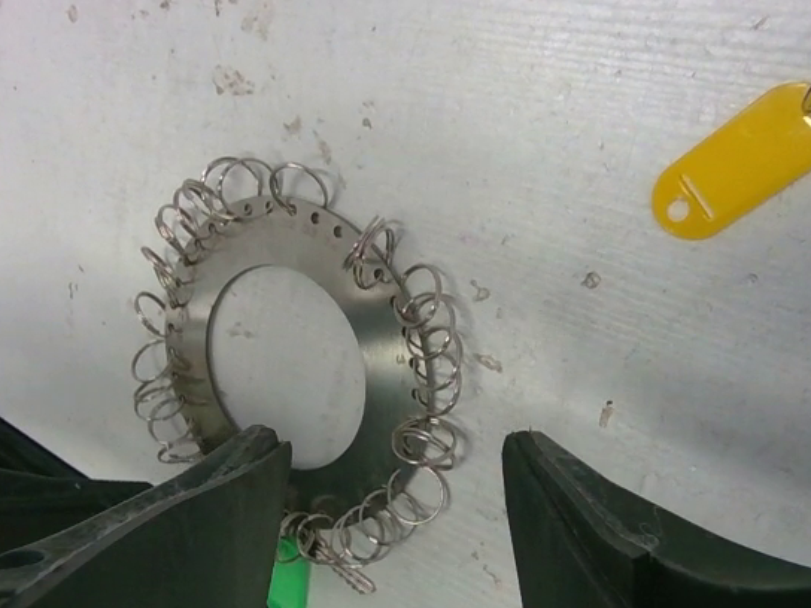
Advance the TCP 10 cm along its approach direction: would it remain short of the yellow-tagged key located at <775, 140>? Nope
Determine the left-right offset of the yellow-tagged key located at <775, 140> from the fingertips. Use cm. right 9.7
